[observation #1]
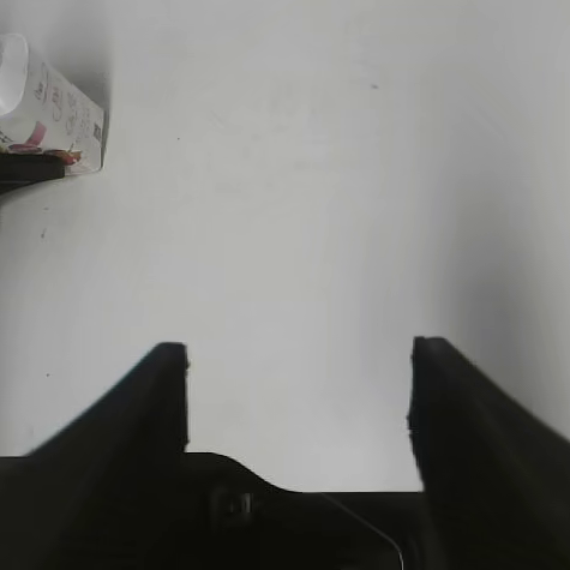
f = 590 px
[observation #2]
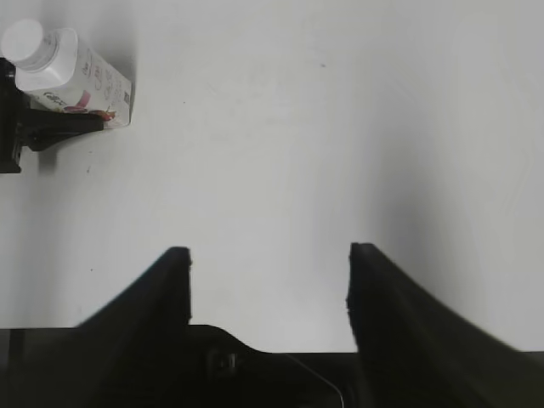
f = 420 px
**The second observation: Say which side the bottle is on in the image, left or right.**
left

